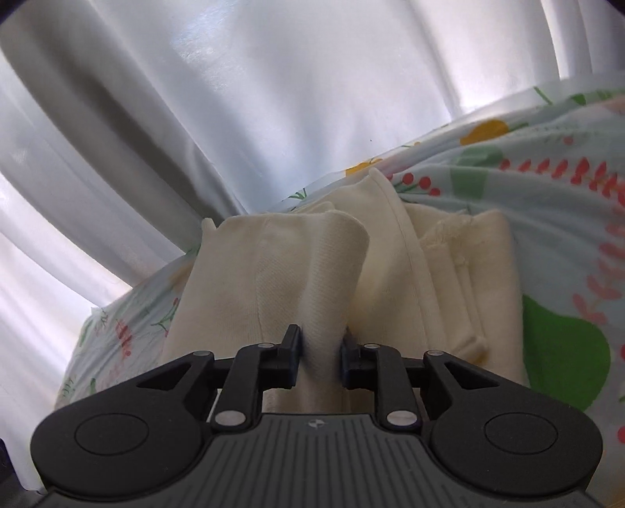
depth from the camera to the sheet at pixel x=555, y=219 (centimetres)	14.8
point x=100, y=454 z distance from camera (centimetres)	3.6
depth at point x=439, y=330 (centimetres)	12.9
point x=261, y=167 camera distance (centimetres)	37.4
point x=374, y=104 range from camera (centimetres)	31.4
